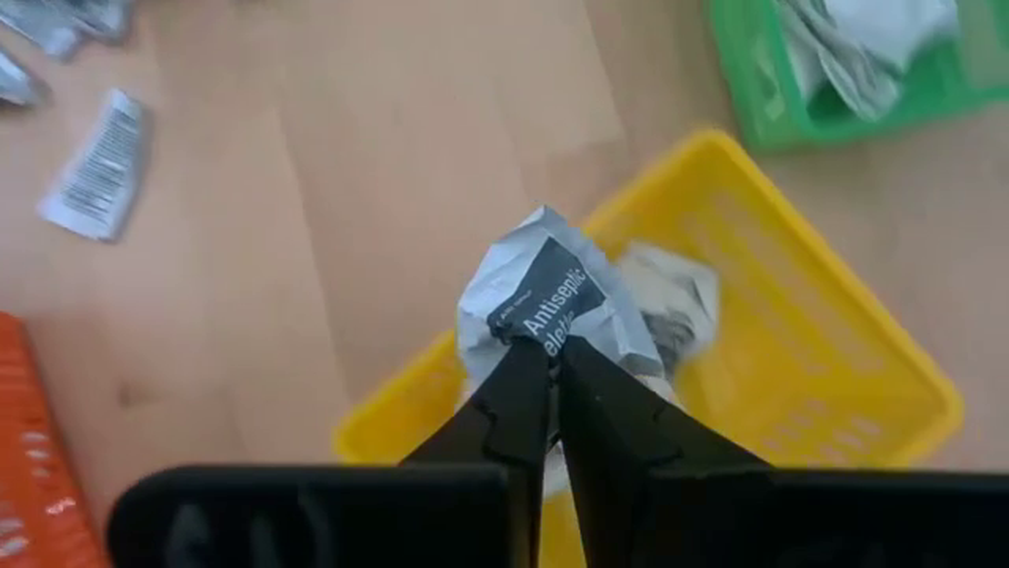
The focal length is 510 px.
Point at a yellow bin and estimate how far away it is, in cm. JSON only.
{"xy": [814, 384], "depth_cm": 18.7}
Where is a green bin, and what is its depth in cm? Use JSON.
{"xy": [957, 76], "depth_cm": 20.4}
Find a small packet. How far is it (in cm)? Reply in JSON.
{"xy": [85, 205], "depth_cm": 21.5}
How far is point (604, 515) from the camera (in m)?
0.08
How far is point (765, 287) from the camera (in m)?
0.18
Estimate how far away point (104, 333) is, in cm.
21.1
